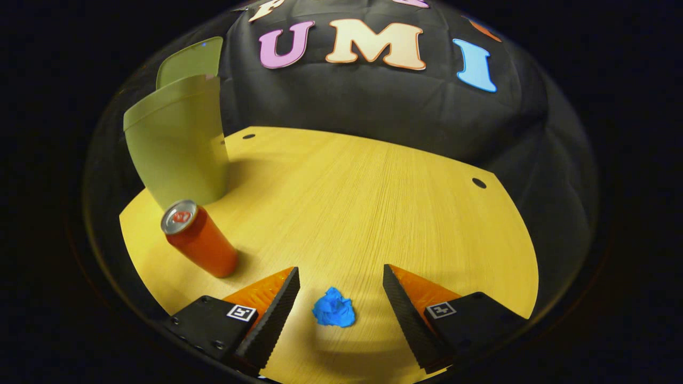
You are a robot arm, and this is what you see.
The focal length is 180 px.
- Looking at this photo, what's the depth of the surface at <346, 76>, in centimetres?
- 44.7 cm.
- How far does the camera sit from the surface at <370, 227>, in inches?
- 10.8 in.
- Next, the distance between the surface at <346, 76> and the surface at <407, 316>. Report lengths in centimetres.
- 69.9 cm.
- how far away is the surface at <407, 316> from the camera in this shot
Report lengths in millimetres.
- 82 mm.
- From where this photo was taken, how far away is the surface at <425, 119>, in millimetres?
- 478 mm.
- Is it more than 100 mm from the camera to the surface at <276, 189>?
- Yes.
